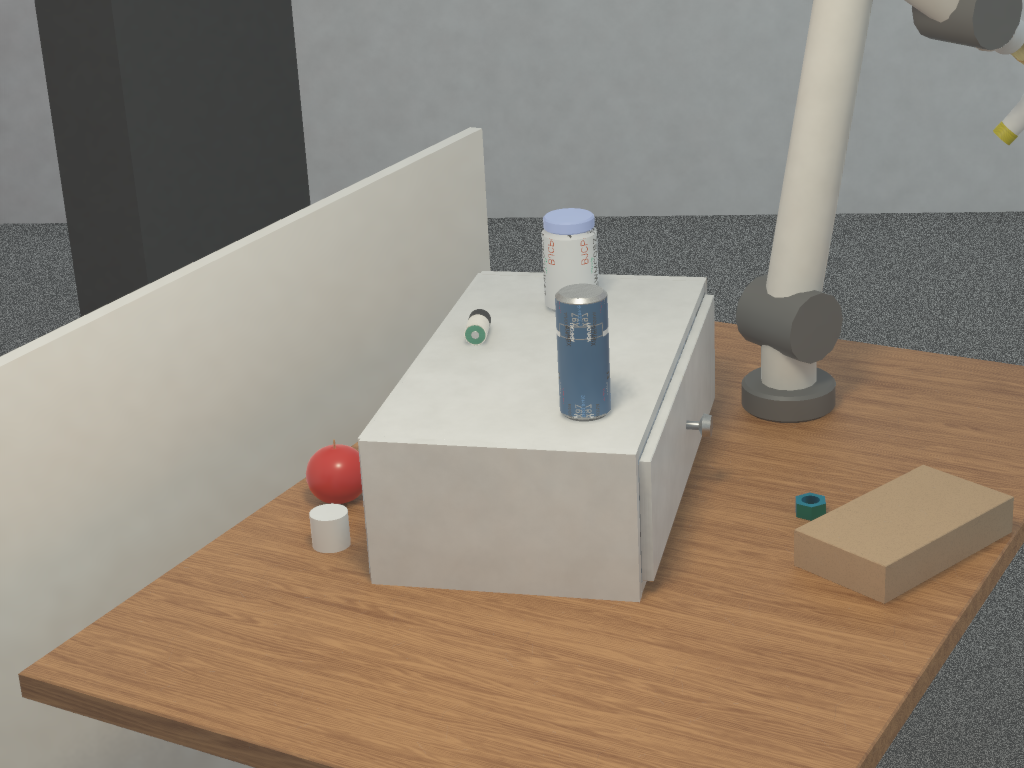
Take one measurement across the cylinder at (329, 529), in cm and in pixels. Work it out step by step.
Real size ≈ 5.4 cm
Opposite edges: (327, 504), (332, 552)
Size in pixels = √((332 − 327)² + (552 − 504)²) = 48 px
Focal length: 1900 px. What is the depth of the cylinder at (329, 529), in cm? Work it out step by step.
Depth = focal length × real size ÷ size in pixels = 1900 × 5.4 ÷ 48 = 213.8 cm
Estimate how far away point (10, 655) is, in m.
2.042
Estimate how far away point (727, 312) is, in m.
4.470
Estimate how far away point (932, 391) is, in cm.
238.9
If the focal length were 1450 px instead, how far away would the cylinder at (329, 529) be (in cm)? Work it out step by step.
Depth = focal length × real size ÷ size in pixels = 1450 × 5.4 ÷ 48 = 163.1 cm
